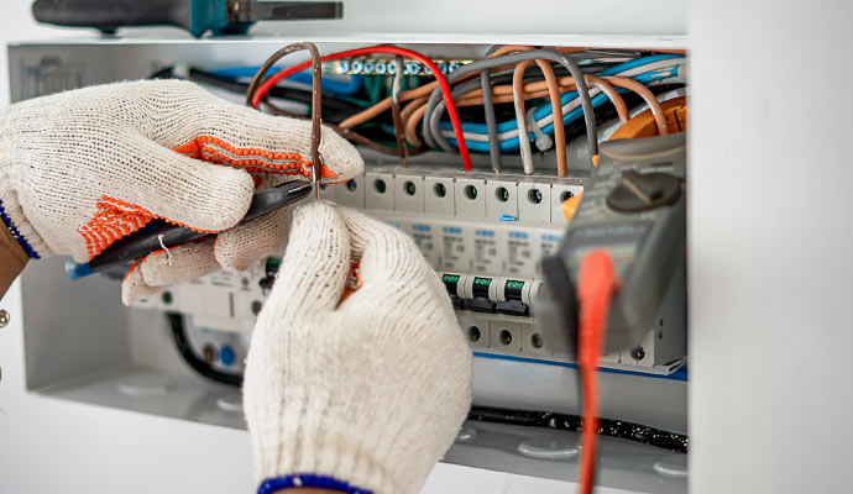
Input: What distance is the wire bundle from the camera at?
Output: That's 753 mm.
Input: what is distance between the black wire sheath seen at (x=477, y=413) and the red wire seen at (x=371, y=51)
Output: The distance is about 220 mm.
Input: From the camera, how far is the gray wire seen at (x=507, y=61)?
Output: Close to 719 mm.
